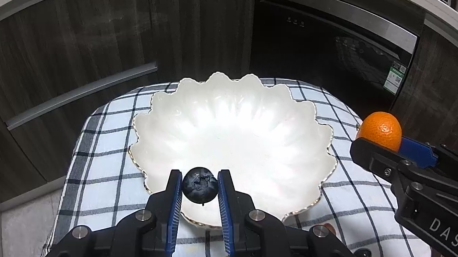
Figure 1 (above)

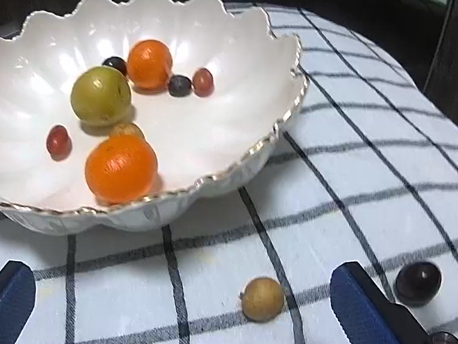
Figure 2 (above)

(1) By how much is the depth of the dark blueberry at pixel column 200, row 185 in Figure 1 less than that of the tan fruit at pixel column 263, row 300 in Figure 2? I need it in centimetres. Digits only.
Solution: 5.9
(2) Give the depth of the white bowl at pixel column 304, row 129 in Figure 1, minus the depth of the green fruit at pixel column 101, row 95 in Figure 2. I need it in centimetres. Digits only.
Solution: 4.2
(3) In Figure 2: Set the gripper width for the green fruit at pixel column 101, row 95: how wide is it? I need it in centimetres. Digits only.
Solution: 4.7
